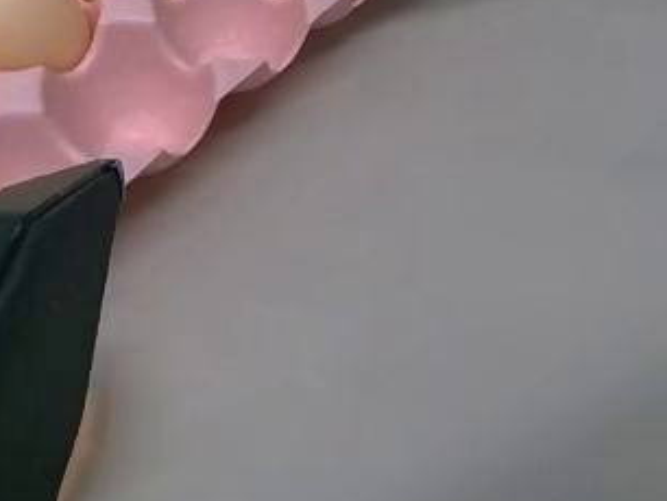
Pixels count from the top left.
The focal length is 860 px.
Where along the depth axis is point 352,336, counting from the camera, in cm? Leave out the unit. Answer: 24.1
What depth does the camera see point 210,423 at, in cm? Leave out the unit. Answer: 22.3
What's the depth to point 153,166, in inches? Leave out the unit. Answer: 9.5
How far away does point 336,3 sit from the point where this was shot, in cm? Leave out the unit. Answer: 27.5
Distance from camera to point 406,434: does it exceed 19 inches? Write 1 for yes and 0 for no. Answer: 0
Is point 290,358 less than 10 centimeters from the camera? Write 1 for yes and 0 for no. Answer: 0
